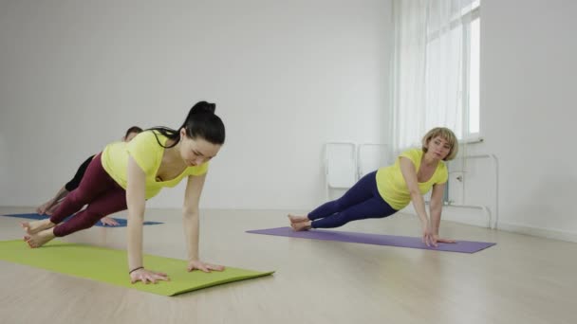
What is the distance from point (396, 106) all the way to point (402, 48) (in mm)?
724

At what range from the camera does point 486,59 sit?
4.14m

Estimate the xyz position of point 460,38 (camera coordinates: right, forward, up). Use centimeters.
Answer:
(168, 454, 121)

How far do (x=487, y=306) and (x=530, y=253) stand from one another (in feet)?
4.47

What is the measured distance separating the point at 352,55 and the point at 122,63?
3092 millimetres

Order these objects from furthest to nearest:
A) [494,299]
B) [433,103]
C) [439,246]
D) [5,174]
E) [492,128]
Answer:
[5,174], [433,103], [492,128], [439,246], [494,299]

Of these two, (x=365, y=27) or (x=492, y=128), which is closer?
(x=492, y=128)

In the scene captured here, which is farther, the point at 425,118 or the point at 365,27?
the point at 365,27

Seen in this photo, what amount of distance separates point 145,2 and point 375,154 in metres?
3.68

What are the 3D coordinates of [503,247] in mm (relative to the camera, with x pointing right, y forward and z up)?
(1285, 2785, -514)

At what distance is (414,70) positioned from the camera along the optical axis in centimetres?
554

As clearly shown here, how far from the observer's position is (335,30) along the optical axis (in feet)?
21.3

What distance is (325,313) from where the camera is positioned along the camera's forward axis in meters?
1.32

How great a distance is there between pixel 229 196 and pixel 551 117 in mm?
3994

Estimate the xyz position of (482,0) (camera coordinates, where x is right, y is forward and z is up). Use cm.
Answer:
(177, 425, 148)

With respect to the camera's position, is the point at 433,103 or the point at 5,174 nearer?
the point at 433,103

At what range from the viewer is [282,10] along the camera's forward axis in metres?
6.44

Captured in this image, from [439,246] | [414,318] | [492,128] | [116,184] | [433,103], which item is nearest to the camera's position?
[414,318]

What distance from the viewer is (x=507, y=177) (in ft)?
12.6

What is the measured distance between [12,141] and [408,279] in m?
5.86

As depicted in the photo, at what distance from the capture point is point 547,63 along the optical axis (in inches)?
133

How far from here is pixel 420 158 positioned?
2.96m

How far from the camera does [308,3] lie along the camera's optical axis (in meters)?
6.50
